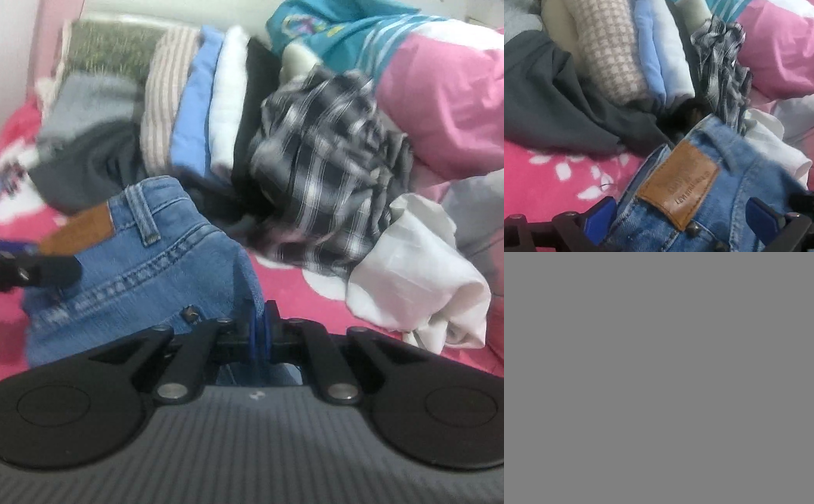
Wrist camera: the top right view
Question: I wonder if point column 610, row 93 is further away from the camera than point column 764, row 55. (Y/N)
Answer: N

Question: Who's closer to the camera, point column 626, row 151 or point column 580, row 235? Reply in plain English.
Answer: Of point column 626, row 151 and point column 580, row 235, the camera is closer to point column 580, row 235.

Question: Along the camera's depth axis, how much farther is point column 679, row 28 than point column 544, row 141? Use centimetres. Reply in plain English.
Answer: From the camera, point column 679, row 28 is more distant than point column 544, row 141 by 15.6cm.

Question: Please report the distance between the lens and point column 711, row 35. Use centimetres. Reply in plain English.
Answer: The depth at point column 711, row 35 is 36.2cm.

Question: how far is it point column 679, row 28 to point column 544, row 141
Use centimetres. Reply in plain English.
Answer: The Euclidean distance from point column 679, row 28 to point column 544, row 141 measures 25.6cm.

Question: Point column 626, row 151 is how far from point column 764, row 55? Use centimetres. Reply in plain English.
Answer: Point column 764, row 55 and point column 626, row 151 are 41.2cm apart.

